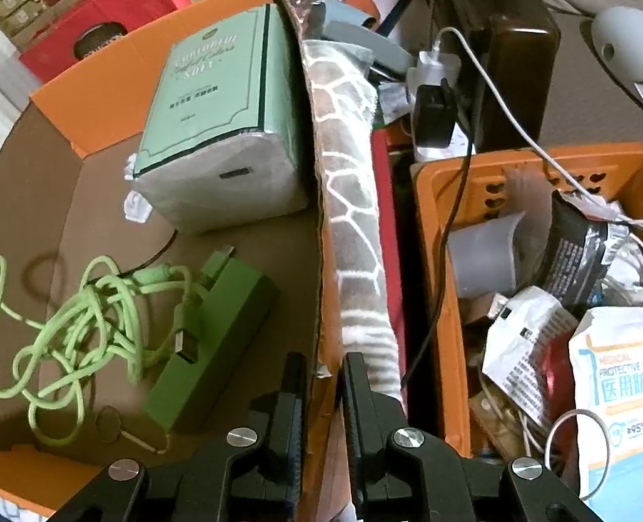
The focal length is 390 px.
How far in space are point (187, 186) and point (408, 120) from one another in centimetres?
37.4

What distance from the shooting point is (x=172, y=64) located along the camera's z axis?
209 millimetres

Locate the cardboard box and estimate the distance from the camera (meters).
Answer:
[18, 199], 0.240 meters

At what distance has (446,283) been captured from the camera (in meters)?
0.269

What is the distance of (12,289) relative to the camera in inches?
8.83

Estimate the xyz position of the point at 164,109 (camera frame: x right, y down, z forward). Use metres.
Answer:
(-0.086, -0.083, 0.188)

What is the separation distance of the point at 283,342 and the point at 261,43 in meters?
0.165

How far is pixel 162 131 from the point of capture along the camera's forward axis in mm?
181

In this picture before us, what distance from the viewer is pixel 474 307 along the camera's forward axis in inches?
10.50

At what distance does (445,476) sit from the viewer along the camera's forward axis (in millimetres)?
66

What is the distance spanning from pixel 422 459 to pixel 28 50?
0.826 metres

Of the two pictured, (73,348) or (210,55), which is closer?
(210,55)

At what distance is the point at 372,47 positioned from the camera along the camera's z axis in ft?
1.679

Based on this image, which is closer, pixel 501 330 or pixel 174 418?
pixel 174 418

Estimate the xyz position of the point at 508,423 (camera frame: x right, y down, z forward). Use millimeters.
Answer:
(139, 120, 243)

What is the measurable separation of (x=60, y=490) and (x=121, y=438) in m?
0.075

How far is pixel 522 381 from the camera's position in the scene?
223 mm

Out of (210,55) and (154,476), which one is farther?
(210,55)
